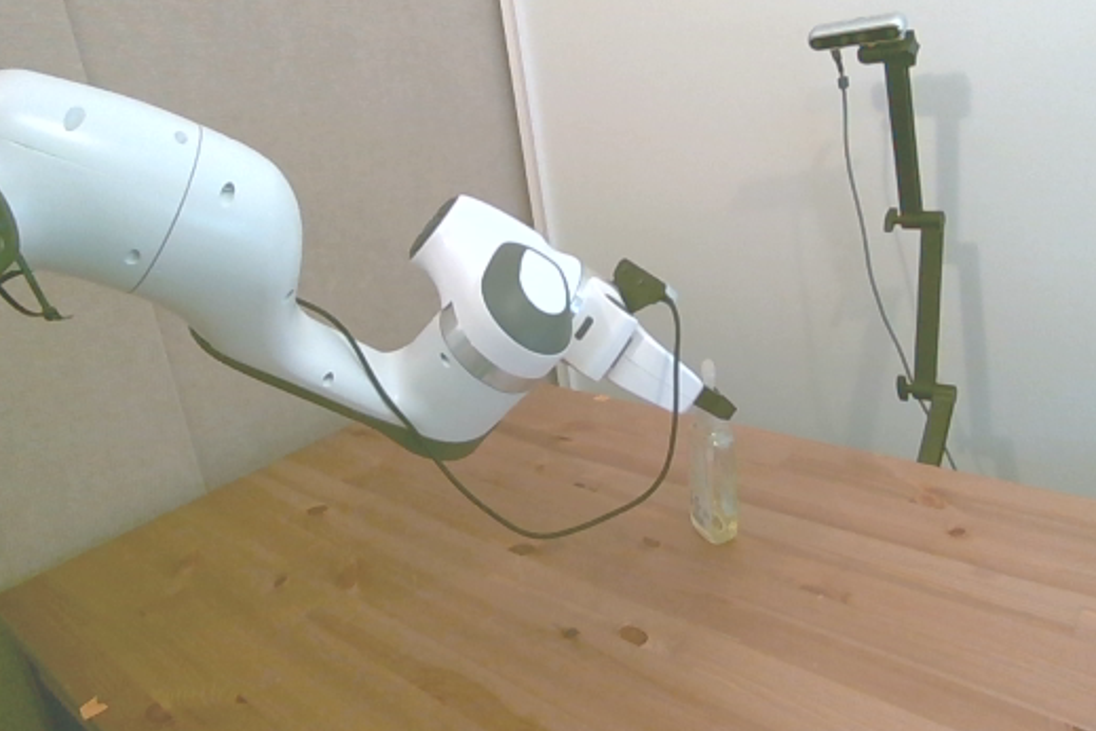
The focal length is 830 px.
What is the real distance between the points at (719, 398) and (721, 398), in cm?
0.3
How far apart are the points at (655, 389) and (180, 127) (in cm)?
40.3
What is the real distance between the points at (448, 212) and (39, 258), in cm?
29.7
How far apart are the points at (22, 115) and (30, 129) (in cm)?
0.8
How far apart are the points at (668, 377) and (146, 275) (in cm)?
39.4
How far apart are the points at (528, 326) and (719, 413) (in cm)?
28.6
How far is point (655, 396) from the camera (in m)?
0.692
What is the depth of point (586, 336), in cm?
69.8
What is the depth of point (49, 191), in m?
0.419
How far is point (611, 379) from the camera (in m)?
0.691
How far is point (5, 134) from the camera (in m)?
0.409
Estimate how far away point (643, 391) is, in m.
0.689
